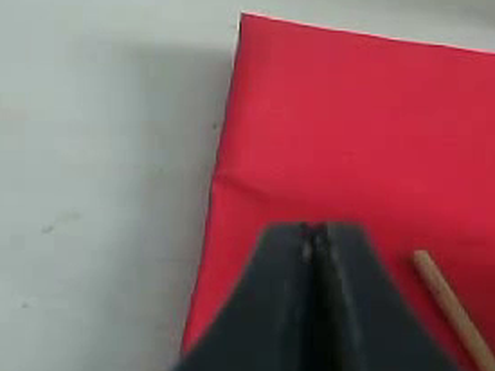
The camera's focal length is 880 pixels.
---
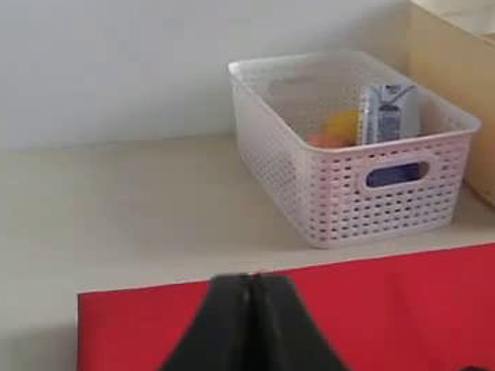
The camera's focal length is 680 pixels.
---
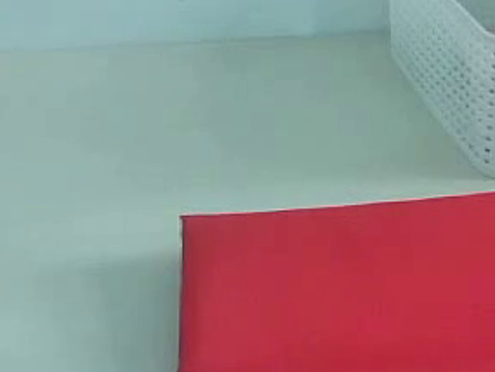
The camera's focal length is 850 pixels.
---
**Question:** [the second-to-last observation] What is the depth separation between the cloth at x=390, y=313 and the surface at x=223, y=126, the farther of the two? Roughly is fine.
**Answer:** 274mm

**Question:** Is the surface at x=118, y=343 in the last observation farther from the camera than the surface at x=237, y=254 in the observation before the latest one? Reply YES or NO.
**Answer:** NO

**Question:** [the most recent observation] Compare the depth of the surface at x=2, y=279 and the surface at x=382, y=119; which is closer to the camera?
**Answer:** The surface at x=2, y=279

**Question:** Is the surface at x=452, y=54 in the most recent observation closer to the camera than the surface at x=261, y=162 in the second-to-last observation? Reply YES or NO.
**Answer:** YES

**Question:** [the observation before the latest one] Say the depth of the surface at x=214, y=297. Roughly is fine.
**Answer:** 106mm

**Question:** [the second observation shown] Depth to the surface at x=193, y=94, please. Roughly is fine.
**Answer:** 688mm

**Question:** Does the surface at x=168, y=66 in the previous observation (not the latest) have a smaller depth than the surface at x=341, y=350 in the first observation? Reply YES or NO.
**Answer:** NO

